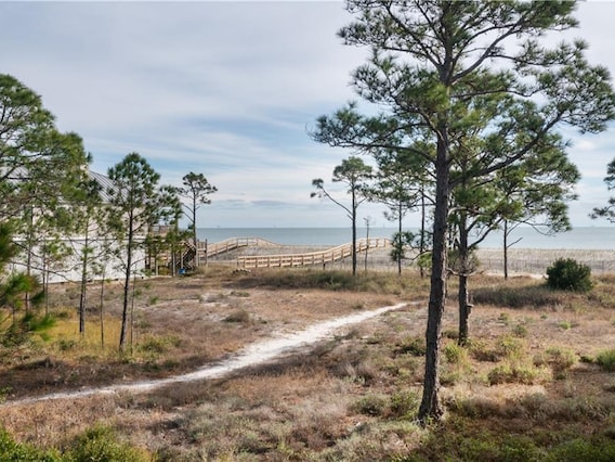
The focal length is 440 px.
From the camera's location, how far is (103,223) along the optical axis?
14.6 meters

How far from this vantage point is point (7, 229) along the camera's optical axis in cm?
455

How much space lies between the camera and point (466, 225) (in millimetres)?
12957

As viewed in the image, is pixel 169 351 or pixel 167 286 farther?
pixel 167 286

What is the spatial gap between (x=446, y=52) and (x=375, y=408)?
21.6 ft

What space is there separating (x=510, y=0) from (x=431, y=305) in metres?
5.15

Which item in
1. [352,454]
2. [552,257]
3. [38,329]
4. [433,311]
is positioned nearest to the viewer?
[38,329]

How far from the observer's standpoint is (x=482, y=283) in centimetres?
2937

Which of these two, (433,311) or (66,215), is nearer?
(433,311)

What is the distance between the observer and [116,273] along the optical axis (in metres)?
31.5

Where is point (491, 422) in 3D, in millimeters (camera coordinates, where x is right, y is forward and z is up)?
(3152, 7636, -3283)

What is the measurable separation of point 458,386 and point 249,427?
174 inches

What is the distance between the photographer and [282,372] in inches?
455

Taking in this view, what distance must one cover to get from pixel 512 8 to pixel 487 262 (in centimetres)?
4061

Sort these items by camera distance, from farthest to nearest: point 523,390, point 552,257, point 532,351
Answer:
1. point 552,257
2. point 532,351
3. point 523,390

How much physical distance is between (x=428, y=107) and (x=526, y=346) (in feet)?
30.2

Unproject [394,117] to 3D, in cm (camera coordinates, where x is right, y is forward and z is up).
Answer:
(154, 787, 200)

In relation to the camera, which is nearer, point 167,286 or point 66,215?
point 66,215

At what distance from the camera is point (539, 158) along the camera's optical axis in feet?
35.4

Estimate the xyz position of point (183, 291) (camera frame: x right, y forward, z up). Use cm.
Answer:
(-772, 2764, -374)

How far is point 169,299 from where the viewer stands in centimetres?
2415

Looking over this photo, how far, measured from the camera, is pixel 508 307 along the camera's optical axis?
21398 mm

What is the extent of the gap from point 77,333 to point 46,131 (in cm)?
722
